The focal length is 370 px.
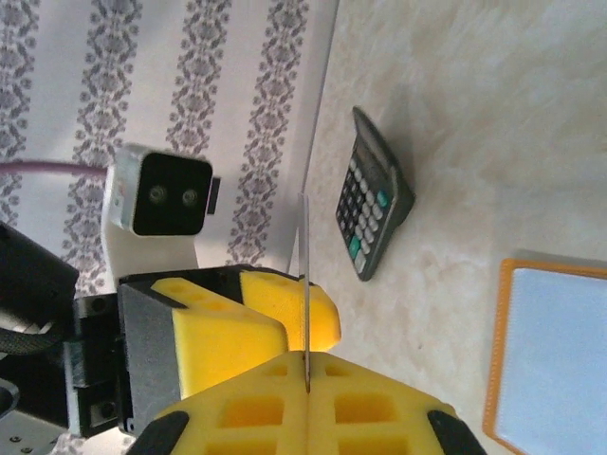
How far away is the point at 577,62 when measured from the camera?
0.202 meters

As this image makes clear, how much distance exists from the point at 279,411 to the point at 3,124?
68.4 cm

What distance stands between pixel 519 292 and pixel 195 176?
18.8cm

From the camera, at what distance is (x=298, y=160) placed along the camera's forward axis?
69.9 cm

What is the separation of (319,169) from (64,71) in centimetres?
41.8

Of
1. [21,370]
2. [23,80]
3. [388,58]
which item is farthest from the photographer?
[23,80]

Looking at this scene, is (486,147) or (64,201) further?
(64,201)

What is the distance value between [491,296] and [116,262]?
218 millimetres

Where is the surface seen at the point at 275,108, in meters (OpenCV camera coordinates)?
(-0.051, -0.222, 0.672)

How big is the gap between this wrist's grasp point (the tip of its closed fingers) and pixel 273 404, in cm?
2.4

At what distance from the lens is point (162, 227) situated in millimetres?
186

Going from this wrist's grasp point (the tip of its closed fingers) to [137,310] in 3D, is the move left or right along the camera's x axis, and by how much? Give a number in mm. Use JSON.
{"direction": "left", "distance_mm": 64}

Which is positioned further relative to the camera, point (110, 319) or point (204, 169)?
point (204, 169)

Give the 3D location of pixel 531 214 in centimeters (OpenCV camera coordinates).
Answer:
(13.3, -1.0, 21.6)

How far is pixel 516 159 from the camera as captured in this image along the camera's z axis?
0.232m

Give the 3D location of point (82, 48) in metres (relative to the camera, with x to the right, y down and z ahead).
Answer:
(-0.342, -0.282, 0.569)

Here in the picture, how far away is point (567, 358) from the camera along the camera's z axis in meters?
0.177

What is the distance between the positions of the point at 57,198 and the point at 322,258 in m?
0.430

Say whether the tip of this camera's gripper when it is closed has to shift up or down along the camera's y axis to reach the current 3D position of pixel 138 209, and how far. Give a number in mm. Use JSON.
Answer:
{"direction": "up", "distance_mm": 45}

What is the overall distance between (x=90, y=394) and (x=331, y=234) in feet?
1.214

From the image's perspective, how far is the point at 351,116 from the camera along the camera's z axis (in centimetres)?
49.2

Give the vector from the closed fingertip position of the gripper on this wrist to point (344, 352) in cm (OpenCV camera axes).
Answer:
(4.5, 9.9, 32.0)

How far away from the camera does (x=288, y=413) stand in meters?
0.063

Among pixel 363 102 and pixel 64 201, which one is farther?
pixel 64 201

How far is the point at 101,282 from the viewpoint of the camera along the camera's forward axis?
2.037ft

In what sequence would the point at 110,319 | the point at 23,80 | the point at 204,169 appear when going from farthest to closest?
the point at 23,80 > the point at 204,169 > the point at 110,319

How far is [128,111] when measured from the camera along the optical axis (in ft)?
1.973
